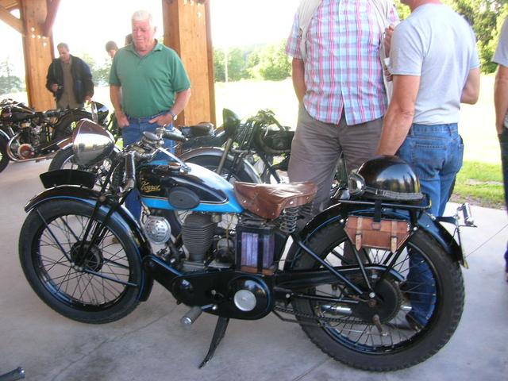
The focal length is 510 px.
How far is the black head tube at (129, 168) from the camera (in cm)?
228.5
